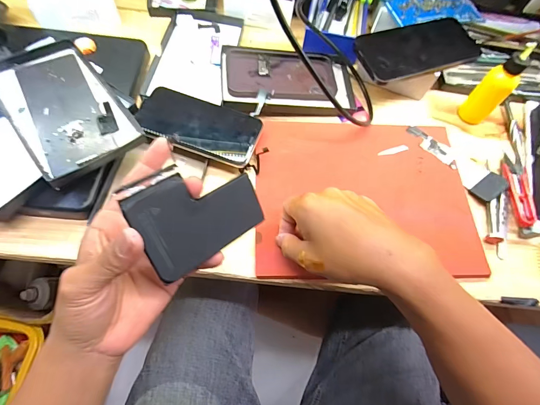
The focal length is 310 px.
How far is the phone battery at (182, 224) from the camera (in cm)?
22.0
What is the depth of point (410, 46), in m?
0.397
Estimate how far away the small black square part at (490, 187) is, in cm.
37.0
